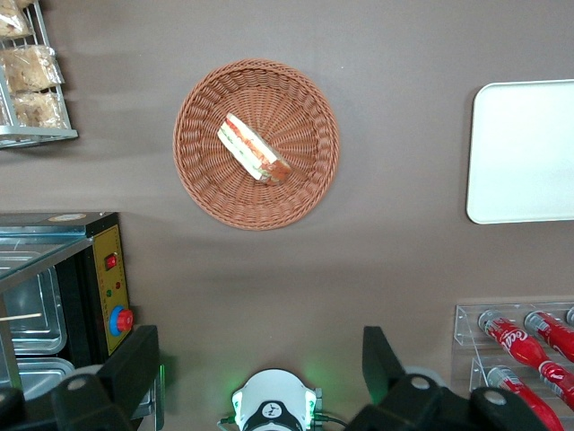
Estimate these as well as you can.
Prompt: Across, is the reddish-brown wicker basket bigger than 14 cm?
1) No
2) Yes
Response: 2

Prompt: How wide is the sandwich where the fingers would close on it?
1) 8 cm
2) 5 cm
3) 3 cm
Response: 2

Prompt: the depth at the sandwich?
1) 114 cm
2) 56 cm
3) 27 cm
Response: 2

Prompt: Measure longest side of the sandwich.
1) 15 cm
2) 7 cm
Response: 1

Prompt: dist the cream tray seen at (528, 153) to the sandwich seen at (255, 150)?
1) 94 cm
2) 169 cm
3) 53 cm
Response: 3

